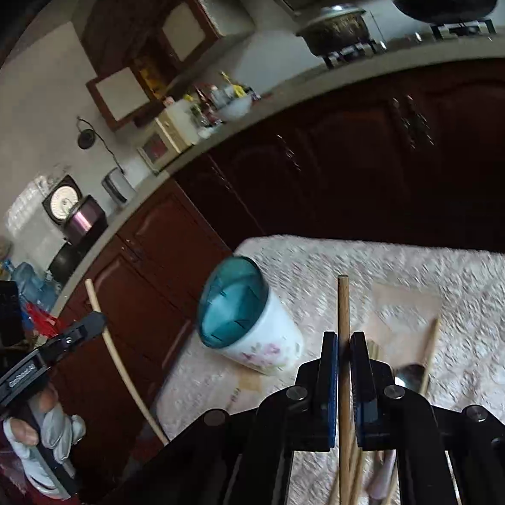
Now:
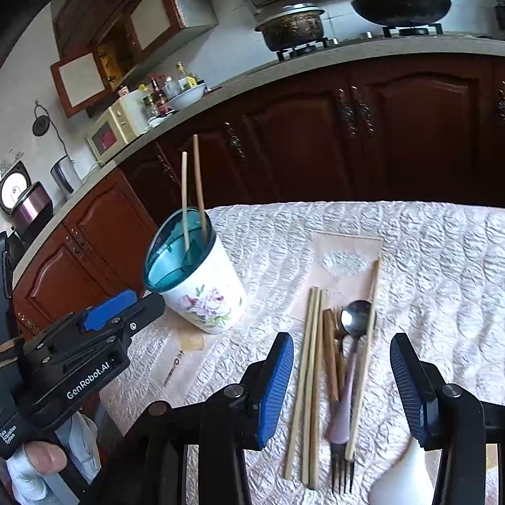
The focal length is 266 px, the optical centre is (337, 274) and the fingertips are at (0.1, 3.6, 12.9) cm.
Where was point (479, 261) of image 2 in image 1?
out of view
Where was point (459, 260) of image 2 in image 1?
out of view
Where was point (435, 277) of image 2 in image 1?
[493, 342]
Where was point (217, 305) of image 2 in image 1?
[273, 357]
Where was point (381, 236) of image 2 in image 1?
[441, 293]
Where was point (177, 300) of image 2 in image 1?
[233, 355]
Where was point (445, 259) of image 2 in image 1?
[504, 324]
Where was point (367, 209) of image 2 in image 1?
[429, 260]
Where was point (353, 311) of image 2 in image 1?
[406, 379]
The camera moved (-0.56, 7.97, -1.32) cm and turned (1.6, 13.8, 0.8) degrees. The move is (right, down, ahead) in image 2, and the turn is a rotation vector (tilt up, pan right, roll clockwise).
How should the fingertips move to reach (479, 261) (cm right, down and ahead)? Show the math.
Same point in image 1: out of view, so can't triangulate
Depth ≈ 28.4 cm
Right of the camera ≈ 16.8 cm
Down from the camera ≈ -1.5 cm
Offset = (right, down, depth) - fingertips = (16.8, -1.5, 28.4) - (0.1, 3.6, 12.9) = (16.7, -5.1, 15.5) cm
Is that point where the fingertips would close? no
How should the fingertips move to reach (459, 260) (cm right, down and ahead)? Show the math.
Same point in image 1: out of view, so can't triangulate
Depth ≈ 29.4 cm
Right of the camera ≈ 14.6 cm
Down from the camera ≈ -1.7 cm
Offset = (right, down, depth) - fingertips = (14.6, -1.7, 29.4) - (0.1, 3.6, 12.9) = (14.5, -5.3, 16.5) cm
Is that point where the fingertips would close? no
